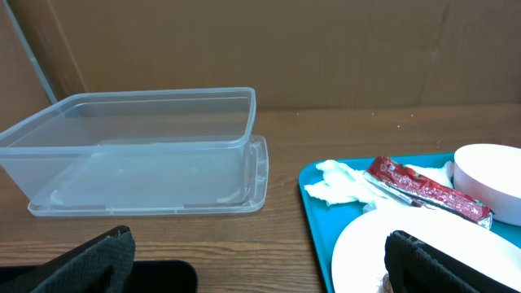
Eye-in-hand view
<question>Straight-line distance, gripper fingertips to the tub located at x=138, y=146?
(A) 24.3 cm (B) 44.7 cm</question>
<answer>A</answer>
